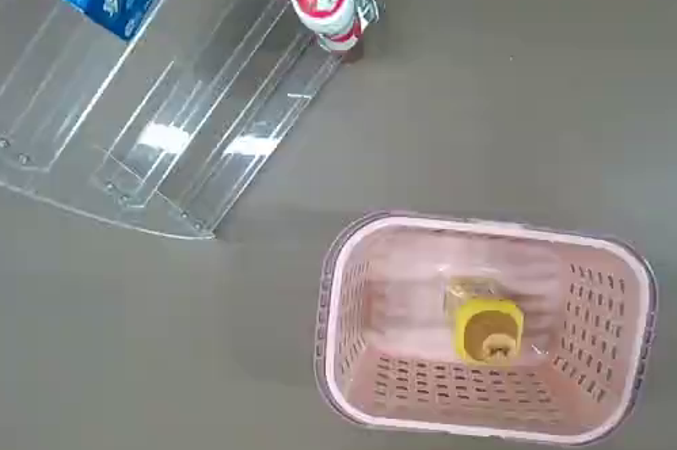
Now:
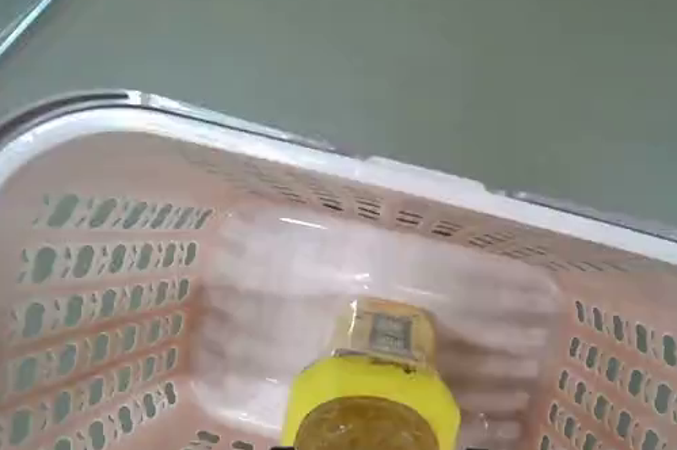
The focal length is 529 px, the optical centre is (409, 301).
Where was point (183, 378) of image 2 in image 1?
[367, 331]
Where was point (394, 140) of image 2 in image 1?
[462, 189]
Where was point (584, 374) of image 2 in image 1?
[577, 301]
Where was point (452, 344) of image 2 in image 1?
[510, 295]
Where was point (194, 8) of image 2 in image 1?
[350, 136]
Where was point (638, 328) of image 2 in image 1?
[598, 273]
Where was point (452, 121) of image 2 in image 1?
[492, 175]
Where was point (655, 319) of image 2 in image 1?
[602, 268]
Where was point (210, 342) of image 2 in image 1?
[377, 311]
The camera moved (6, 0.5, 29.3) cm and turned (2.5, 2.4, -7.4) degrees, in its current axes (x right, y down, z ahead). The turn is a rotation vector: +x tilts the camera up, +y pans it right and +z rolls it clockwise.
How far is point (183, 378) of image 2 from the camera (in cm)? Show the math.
Same point in image 1: (367, 331)
Lens distortion: small
Corrected for the turn = (367, 331) rotated by (-2.5, -2.4, 7.4) degrees = (339, 347)
Shift in x = 339 - 183 = 156 px
Pixels from centre = 339 - 409 = -70 px
Depth = (focal length × move right - pixels from centre × move ahead) / shift = (529 × 6 - (-70) × 29.3) / 156 = (3174 - (-2051)) / 156 = 5225 / 156 = 33.5 cm
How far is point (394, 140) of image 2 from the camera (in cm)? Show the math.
Same point in image 1: (462, 189)
Lens distortion: small
Corrected for the turn = (462, 189) rotated by (-2.5, -2.4, 7.4) degrees = (452, 219)
Shift in y = 219 - 140 = 79 px
Pixels from centre = 219 - 301 = -82 px
Depth = (focal length × move down - pixels from centre × move ahead) / shift = (529 × 0.5 - (-82) × 29.3) / 79 = (264.5 - (-2402.6)) / 79 = 2667.1 / 79 = 33.8 cm
